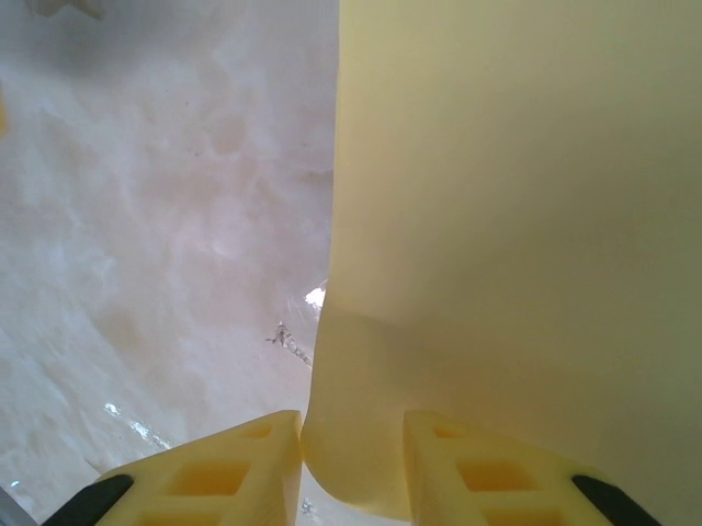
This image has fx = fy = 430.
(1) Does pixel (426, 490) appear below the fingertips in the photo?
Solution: yes
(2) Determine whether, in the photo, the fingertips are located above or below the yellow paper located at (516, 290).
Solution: below
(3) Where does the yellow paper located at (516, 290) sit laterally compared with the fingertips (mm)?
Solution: right: 30
